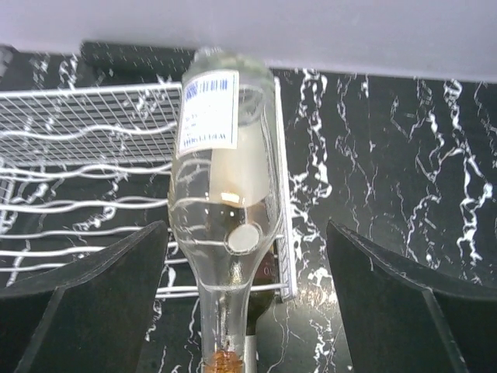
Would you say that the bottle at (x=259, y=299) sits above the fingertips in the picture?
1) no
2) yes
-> 1
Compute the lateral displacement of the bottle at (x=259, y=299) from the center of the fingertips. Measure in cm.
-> 1.2 centimetres to the right
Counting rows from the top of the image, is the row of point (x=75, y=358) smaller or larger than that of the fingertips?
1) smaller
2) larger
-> 2
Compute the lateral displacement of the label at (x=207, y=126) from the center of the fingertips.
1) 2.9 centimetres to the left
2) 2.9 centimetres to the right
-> 1
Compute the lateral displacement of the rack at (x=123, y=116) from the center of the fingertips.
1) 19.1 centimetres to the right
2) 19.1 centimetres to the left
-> 2
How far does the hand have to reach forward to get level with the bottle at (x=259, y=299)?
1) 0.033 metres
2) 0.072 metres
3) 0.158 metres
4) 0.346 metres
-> 1
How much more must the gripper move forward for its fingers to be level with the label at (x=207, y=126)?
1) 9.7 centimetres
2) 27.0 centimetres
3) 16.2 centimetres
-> 1
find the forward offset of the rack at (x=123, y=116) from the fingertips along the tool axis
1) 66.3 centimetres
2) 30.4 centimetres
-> 2
